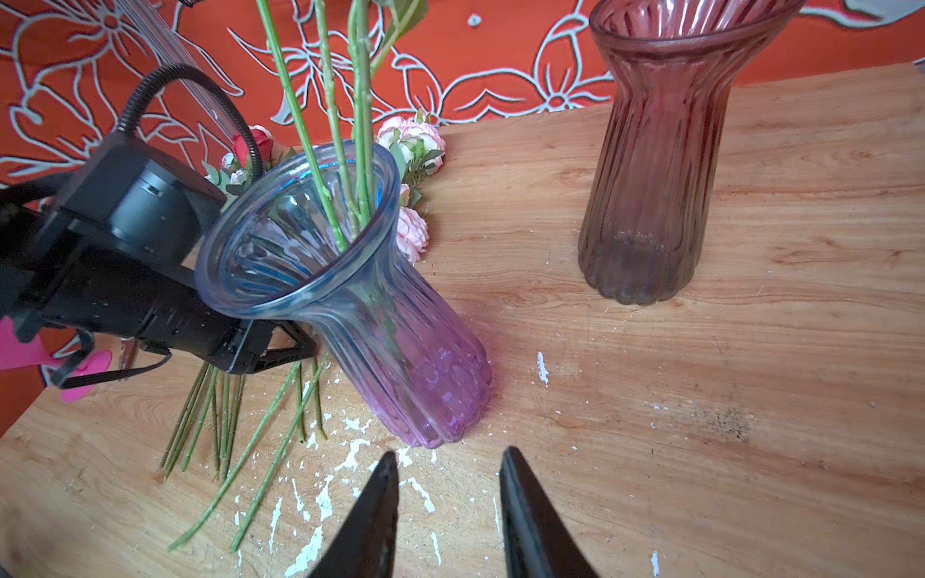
Which side of the vase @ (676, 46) would you tap to send it away from the middle of the picture, left or right? Return JSON. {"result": "left"}
Does the right half of the photo contain less or more of the vase than the left half? Return JSON. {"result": "more"}
